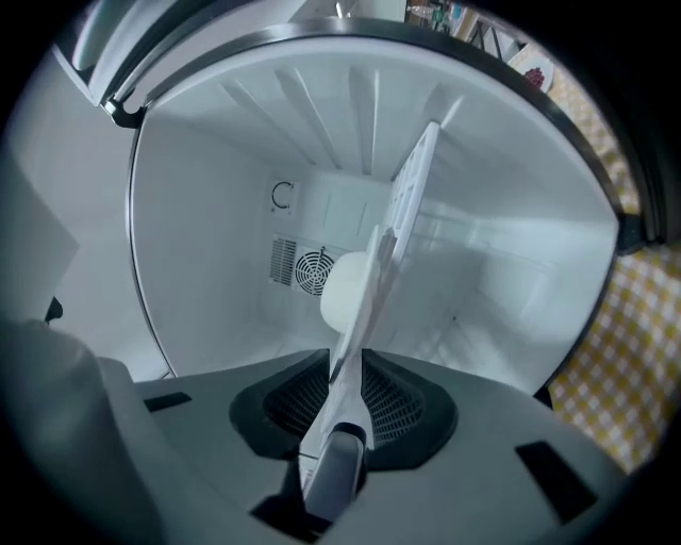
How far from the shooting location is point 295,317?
1.072ft

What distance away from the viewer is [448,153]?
9.0cm

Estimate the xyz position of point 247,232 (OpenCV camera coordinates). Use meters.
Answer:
(-0.163, -0.069, 0.255)

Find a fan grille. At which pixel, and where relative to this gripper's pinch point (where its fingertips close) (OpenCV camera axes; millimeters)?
[312, 270], offset (-43, -55, 175)

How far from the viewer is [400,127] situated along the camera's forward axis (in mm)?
81

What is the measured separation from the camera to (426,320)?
10.91 inches

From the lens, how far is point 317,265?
27.7cm

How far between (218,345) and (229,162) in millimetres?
302

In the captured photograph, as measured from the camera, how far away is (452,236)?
0.748 feet

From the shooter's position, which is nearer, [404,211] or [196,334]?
[404,211]

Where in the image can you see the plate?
(344,291)

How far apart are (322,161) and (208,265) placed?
0.712ft

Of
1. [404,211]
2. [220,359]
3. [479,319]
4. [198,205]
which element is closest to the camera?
[404,211]

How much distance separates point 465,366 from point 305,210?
0.343 metres

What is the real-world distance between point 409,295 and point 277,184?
30.3 cm

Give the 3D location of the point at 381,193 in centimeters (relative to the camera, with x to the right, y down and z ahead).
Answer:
(6.3, -12.1, 22.8)

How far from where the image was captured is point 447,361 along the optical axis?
0.702ft

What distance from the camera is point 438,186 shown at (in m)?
0.159

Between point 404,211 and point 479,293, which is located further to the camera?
point 479,293
